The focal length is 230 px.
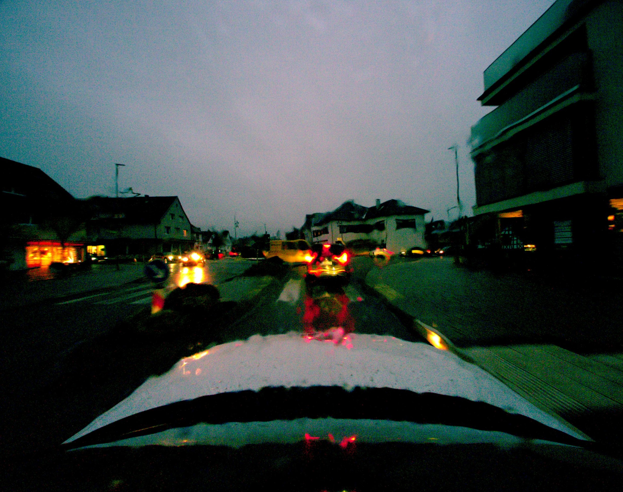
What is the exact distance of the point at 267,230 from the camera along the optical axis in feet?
43.3

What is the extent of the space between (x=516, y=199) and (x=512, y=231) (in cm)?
177

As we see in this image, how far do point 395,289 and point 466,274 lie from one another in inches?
166

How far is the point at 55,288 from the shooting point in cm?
909

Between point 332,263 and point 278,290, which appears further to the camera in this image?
point 332,263

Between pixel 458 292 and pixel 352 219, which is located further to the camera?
pixel 352 219

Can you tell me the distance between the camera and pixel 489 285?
7.18 m

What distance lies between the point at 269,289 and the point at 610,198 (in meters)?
11.9

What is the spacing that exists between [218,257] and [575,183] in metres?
38.1

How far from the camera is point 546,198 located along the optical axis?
915 cm

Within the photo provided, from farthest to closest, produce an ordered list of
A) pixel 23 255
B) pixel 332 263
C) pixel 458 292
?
1. pixel 23 255
2. pixel 332 263
3. pixel 458 292

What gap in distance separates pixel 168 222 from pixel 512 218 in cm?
4978

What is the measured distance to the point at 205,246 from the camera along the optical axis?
67769 millimetres

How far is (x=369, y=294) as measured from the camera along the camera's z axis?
7.21 m

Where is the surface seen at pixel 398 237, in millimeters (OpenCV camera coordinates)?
(14905, -1338, 42160)

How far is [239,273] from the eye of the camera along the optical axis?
44.4 ft

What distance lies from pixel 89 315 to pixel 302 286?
590 cm

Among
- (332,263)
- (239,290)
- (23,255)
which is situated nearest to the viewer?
(239,290)

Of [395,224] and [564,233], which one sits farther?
[395,224]

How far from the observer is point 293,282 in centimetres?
957

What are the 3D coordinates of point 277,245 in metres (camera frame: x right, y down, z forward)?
(-2.94, 0.06, 17.90)

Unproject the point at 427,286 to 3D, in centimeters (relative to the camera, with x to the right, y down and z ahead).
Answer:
(369, 138, 771)

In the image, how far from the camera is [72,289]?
900 cm
